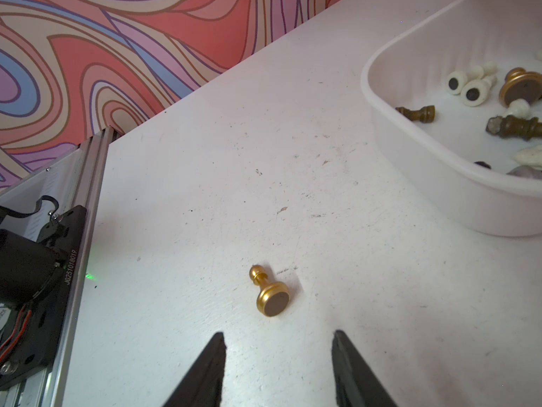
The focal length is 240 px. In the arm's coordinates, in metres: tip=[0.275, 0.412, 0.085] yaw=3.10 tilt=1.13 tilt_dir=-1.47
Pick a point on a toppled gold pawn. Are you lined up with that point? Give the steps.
Toppled gold pawn: pixel (274, 296)
Going straight down, the gripper lands at: (315, 364)
Gap right in the picture ≈ -0.024 m
Gap up in the picture ≈ 0.037 m
Picture right, in the arm's axes = (cos(yaw), sin(yaw)) = (cos(3.10), sin(3.10)) = (-0.999, 0.042)
Picture up, in the arm's axes = (-sin(yaw), cos(yaw)) = (-0.042, -0.999)
Move = gap right × picture right + gap up × picture up = -0.024 × (-0.999, 0.042) + 0.037 × (-0.042, -0.999) = (0.022, -0.038) m
Target = tip + move = (0.275, 0.412) + (0.022, -0.038) = (0.297, 0.374) m
Length of the move = √(0.022² + (-0.038)²) = 0.044 m
Lined up (within 0.02 m)? 0.044 ≥ 0.02, so no
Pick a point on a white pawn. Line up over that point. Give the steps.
White pawn: pixel (459, 77)
Going straight down, the gripper lands at: (315, 364)
Gap right in the picture ≈ 0.160 m
Gap up in the picture ≈ 0.213 m
Picture right, in the arm's axes = (cos(yaw), sin(yaw)) = (cos(3.10), sin(3.10)) = (-0.999, 0.042)
Picture up, in the arm's axes = (-sin(yaw), cos(yaw)) = (-0.042, -0.999)
Move = gap right × picture right + gap up × picture up = 0.160 × (-0.999, 0.042) + 0.213 × (-0.042, -0.999) = (-0.169, -0.206) m
Target = tip + move = (0.275, 0.412) + (-0.169, -0.206) = (0.106, 0.206) m
Length of the move = √((-0.169)² + (-0.206)²) = 0.266 m
Lined up before moving (within 0.02 m)? 0.266 ≥ 0.02, so no
